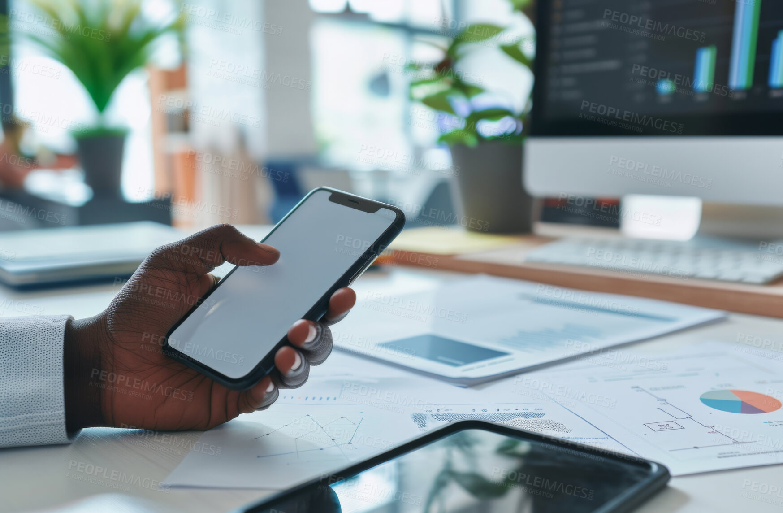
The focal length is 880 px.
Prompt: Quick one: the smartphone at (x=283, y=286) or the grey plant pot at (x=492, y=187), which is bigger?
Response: The smartphone, I'd say.

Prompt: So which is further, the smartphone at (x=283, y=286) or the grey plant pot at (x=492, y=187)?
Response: the grey plant pot

